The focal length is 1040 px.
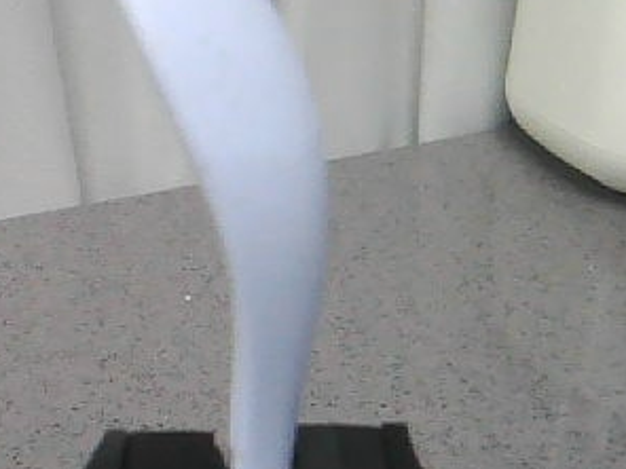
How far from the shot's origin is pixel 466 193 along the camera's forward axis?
755mm

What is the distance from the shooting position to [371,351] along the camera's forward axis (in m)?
0.598

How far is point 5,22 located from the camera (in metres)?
0.661

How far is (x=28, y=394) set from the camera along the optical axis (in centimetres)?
56.8

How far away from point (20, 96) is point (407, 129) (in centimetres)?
30.3

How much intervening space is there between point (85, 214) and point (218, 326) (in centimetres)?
17.2

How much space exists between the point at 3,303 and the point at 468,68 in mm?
391

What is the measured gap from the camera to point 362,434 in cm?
10.7

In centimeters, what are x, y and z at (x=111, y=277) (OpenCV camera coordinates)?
(-13.0, 2.8, 66.4)

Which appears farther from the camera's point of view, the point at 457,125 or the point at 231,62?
the point at 457,125

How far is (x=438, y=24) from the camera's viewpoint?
0.786 m

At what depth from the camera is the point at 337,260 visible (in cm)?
67.9

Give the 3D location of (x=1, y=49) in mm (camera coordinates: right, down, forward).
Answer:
(-202, -120, 668)

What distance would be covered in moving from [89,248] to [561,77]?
341 mm

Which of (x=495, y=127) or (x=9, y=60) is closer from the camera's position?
(x=9, y=60)

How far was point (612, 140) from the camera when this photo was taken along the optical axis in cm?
70.4

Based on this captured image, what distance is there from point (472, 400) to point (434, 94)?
1.047ft

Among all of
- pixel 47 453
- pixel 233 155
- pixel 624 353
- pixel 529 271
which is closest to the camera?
pixel 233 155

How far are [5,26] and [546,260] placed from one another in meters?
0.378

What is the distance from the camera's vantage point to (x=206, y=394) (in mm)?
565

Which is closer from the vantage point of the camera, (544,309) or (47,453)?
(47,453)

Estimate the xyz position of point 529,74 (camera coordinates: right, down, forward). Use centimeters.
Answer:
(15.5, -11.4, 76.2)

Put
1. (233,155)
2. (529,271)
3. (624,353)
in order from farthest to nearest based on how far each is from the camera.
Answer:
(529,271)
(624,353)
(233,155)
